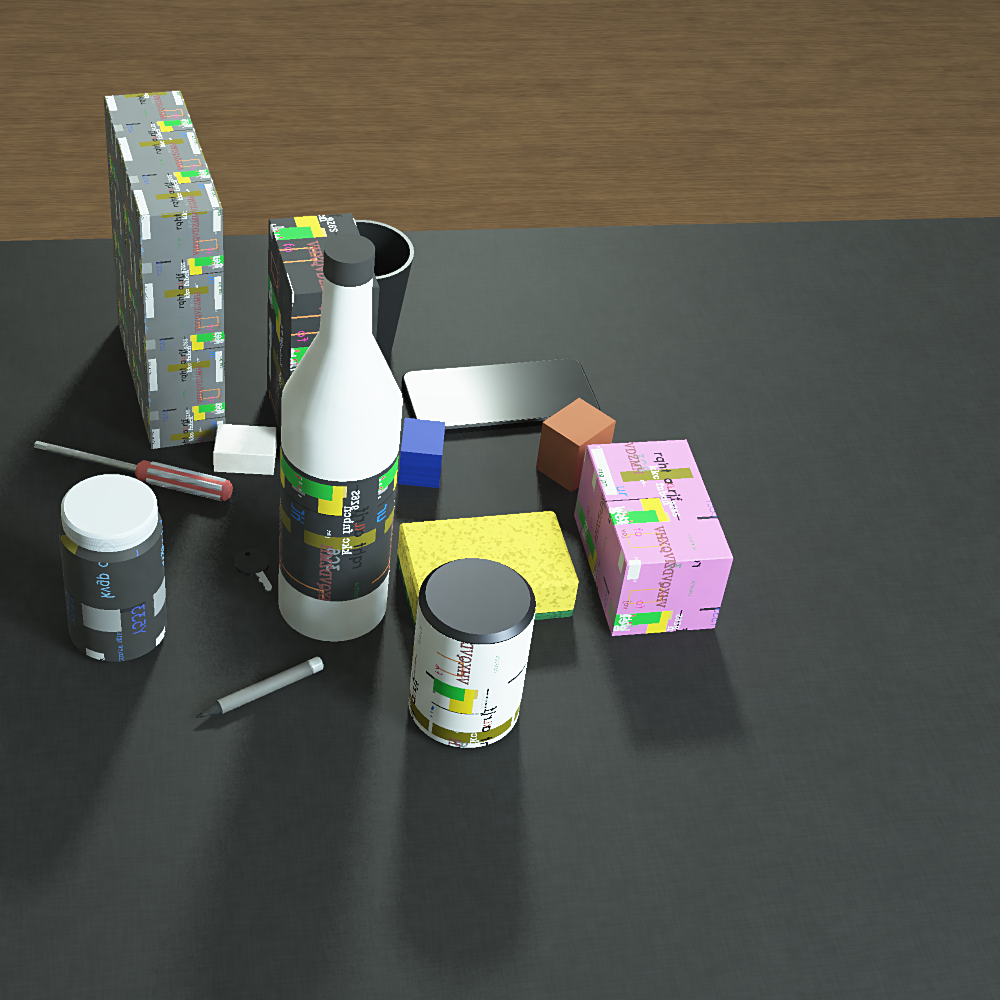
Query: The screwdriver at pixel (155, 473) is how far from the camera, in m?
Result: 1.28
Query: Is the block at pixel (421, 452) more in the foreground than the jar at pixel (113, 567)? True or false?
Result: False
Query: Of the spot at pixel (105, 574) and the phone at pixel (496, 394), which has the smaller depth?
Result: spot at pixel (105, 574)
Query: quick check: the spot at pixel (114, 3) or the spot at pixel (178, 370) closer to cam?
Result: spot at pixel (178, 370)
